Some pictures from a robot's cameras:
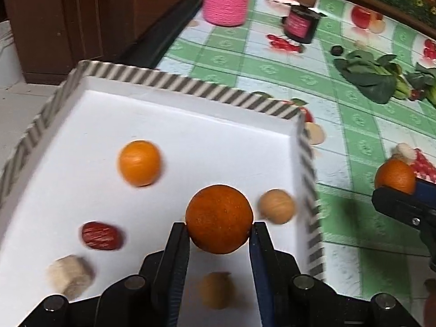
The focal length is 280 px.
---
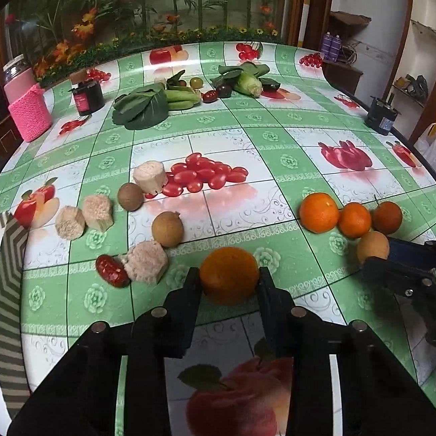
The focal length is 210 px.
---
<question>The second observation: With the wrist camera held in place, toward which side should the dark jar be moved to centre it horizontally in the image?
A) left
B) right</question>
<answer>B) right</answer>
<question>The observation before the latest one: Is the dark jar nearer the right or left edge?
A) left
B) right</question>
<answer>B) right</answer>
